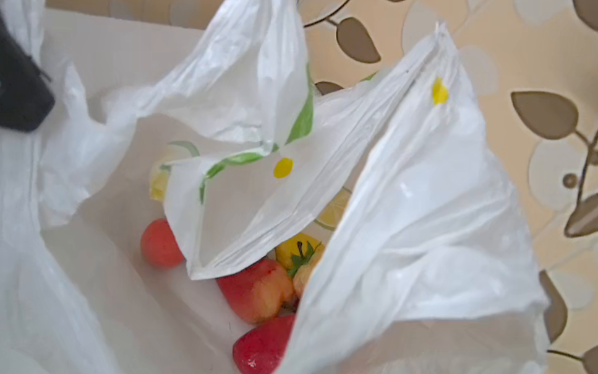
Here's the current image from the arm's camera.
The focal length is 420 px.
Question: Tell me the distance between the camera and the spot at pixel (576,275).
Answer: That's 51.2cm.

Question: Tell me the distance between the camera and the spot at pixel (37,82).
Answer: That's 13.3cm.

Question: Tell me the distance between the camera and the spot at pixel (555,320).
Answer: That's 53.4cm.

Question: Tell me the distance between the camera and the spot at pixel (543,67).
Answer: That's 52.2cm.

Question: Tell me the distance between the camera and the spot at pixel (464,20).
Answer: That's 58.9cm.

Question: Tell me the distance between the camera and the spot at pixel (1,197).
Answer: That's 14.0cm.

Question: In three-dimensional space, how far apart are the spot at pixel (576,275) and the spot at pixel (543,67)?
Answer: Close to 24.6cm.

